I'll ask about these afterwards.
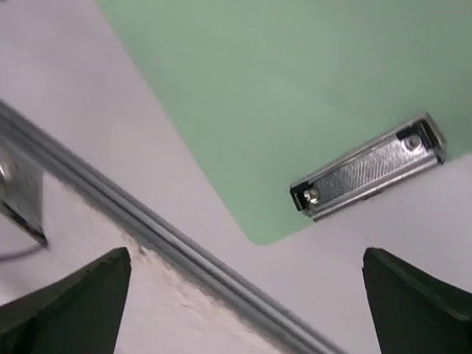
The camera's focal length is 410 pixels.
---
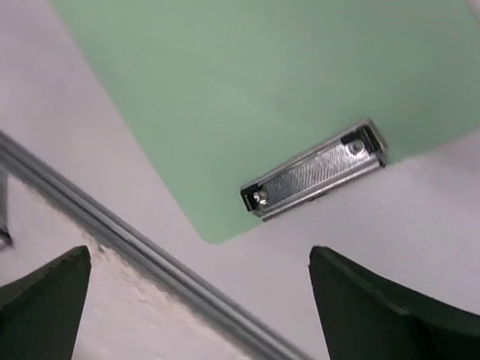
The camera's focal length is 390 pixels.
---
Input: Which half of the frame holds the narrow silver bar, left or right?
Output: Right
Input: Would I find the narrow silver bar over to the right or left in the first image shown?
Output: Right
